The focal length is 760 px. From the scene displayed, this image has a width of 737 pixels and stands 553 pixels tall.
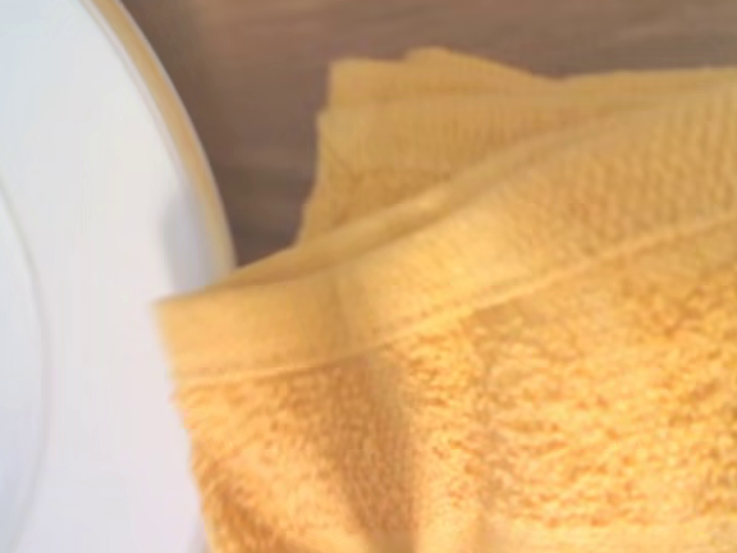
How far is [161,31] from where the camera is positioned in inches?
6.85

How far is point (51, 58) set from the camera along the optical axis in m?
0.161

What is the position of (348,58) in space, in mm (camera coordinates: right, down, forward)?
(-4, -46, 163)

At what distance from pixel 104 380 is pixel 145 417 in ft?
0.041

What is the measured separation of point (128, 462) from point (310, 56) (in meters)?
0.097

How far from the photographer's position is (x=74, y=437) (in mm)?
175

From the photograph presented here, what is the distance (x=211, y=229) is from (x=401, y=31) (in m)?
0.057

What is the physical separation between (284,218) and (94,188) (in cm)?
4.1

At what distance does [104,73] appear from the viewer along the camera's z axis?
0.523 ft

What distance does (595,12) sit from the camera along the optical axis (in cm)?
15.0

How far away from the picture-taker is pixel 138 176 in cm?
16.1

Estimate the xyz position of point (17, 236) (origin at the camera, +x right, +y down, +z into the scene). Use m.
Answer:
(-0.078, -0.009, 0.173)

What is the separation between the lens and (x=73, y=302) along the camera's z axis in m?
0.171

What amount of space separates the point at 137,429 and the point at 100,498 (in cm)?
1.9

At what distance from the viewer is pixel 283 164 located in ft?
0.560

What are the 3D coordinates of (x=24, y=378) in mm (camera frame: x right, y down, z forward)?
(-78, 23, 178)

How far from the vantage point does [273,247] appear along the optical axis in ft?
0.568
